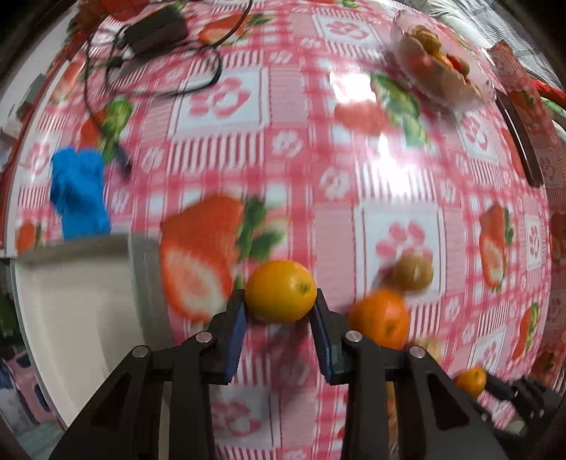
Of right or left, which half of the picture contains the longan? right
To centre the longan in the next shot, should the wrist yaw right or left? right
